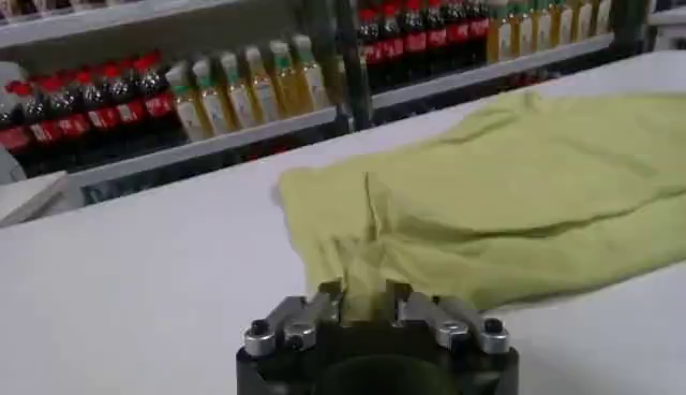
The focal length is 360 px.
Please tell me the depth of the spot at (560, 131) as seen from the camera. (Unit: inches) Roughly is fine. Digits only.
17
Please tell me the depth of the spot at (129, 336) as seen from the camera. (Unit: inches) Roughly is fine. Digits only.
10
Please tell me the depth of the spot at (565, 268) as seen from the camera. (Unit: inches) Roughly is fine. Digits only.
10
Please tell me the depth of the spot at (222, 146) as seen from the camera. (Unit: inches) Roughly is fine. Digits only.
39
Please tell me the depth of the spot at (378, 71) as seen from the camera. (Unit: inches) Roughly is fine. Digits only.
42
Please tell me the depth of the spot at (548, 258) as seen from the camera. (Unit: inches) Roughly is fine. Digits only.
10
